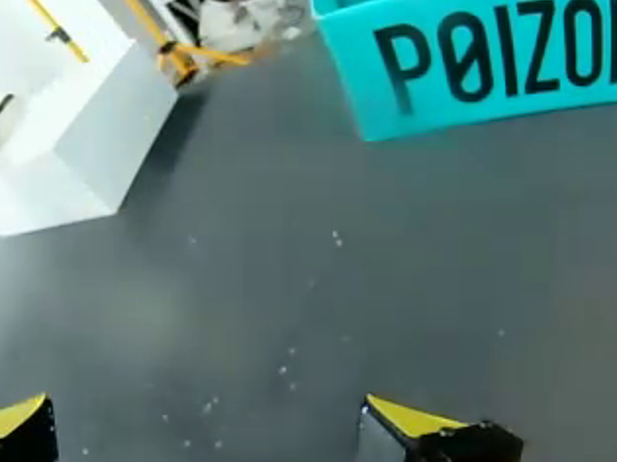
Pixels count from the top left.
Distance of the surface at 294,435 from the lens, in centimetres?
Answer: It's 28 cm away.
Roughly how much farther back than the surface at 192,459 is the surface at 404,116, in centimetres?
Answer: Something like 13 cm.
Along the viewing direction, how far away is the surface at 537,402, in centimetres?
Answer: About 24 cm.
Order the surface at 67,83 and the surface at 114,269 by distance to the camera: which is closest?
Answer: It looks like the surface at 114,269 is nearer.
What's the camera's distance to the surface at 424,87, in centimetres?
Answer: Roughly 39 cm from the viewpoint.
Distance from the surface at 537,402 to the surface at 67,83, in centimetres?
Answer: Approximately 88 cm.
I'm wondering how far the surface at 424,87 is from the surface at 192,459. (in centimetres)
Answer: roughly 40 cm
